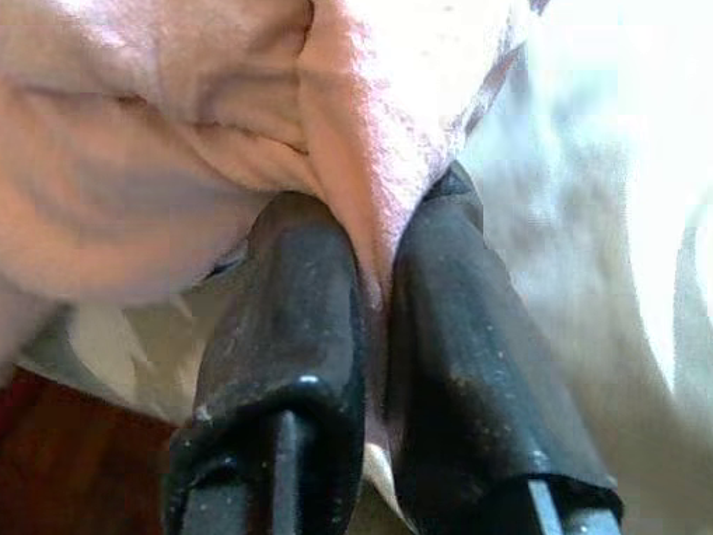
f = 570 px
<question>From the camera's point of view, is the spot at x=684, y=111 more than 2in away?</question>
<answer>yes</answer>
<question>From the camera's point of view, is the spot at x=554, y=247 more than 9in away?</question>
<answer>no</answer>
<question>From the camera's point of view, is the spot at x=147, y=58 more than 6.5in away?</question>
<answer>no</answer>
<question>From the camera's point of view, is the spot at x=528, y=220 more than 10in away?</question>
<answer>no</answer>
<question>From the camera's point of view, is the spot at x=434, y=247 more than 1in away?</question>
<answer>yes</answer>
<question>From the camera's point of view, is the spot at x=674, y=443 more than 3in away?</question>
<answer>yes</answer>
